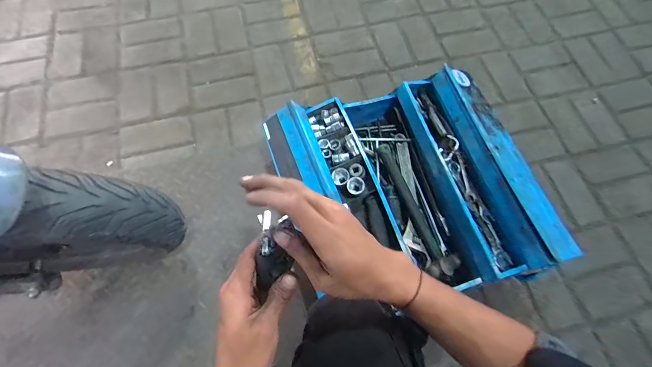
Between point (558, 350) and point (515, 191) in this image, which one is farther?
point (515, 191)

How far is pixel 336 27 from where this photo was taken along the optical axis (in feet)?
3.76

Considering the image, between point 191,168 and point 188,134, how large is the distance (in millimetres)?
121

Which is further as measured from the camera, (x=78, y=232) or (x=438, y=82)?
(x=438, y=82)

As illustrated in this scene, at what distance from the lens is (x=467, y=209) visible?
0.70 meters

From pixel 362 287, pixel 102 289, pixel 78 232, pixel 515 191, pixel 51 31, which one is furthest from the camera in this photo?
pixel 51 31

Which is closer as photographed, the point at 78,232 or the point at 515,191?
the point at 78,232

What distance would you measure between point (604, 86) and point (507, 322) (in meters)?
1.26

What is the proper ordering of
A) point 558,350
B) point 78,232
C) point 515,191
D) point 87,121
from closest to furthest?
point 558,350
point 78,232
point 515,191
point 87,121

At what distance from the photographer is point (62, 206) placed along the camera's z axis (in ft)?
1.35

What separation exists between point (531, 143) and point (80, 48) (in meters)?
1.54

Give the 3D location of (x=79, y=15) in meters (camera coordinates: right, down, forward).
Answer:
(-0.873, -0.597, 1.115)

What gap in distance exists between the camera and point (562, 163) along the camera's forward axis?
0.95m

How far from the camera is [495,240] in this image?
0.73m

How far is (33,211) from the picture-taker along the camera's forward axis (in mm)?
392

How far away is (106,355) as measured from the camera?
0.70m

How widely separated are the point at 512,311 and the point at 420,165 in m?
0.43

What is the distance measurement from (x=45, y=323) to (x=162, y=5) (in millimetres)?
1058

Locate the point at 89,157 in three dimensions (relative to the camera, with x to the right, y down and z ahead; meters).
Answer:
(-0.685, -0.075, 0.908)

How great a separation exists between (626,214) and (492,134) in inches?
19.52

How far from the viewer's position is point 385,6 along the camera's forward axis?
1190mm

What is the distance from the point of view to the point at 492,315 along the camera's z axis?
0.37m

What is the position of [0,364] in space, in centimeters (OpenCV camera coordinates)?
(-71.9, 40.0, 69.4)
